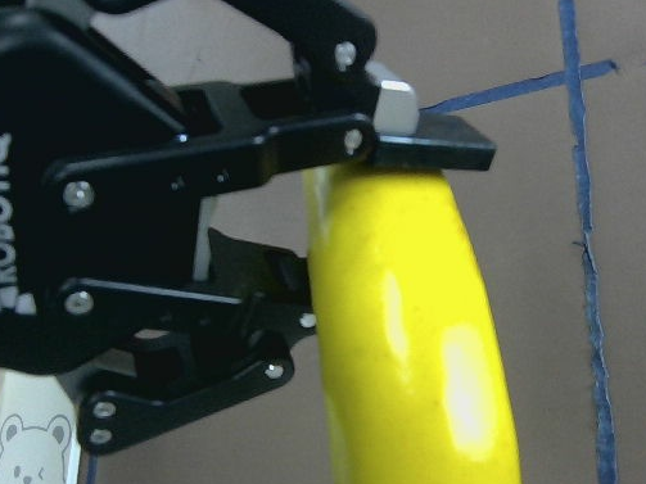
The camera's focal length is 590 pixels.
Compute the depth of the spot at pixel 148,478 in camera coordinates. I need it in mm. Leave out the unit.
460
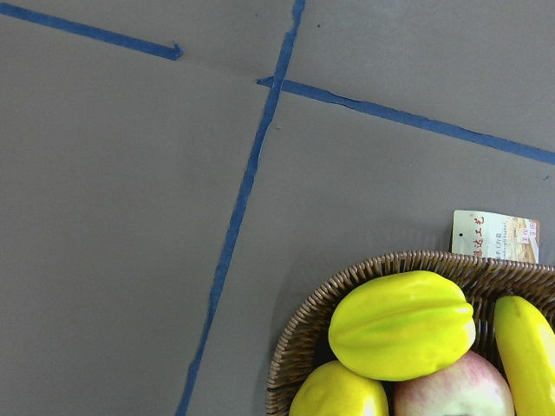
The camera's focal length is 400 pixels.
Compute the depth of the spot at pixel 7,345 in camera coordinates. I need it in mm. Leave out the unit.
353
